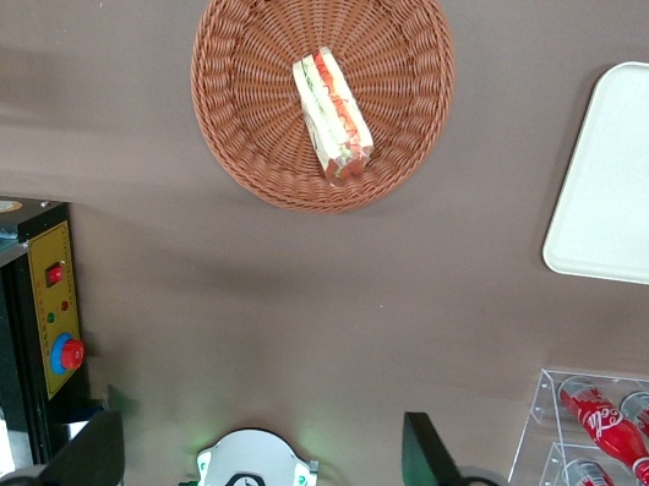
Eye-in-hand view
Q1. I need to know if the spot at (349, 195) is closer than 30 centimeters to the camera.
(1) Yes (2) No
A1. (2) No

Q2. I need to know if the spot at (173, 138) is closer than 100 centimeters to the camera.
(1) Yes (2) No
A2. (1) Yes

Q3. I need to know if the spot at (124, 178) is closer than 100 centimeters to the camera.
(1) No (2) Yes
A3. (2) Yes

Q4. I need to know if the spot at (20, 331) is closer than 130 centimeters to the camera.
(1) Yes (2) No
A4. (1) Yes

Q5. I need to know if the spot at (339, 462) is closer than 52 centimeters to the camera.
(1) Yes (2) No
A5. (2) No

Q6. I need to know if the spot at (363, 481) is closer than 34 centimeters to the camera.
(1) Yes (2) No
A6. (2) No

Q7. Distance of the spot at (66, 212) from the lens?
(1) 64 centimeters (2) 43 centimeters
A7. (1) 64 centimeters

